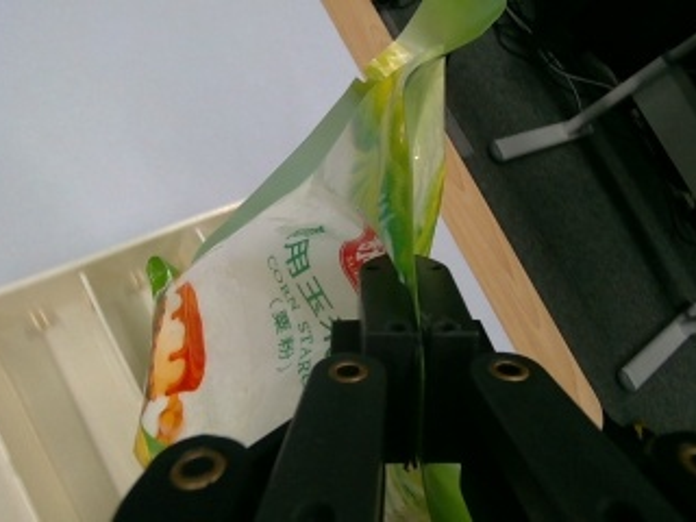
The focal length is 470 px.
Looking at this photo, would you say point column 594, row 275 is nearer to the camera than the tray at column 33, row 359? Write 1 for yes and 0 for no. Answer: 0
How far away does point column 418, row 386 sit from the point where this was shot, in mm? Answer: 78
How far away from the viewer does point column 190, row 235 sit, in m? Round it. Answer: 0.26
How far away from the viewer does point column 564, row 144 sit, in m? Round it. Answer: 1.64
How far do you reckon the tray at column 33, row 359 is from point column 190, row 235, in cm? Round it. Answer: 10
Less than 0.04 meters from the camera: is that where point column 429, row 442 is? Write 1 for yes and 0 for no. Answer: 0
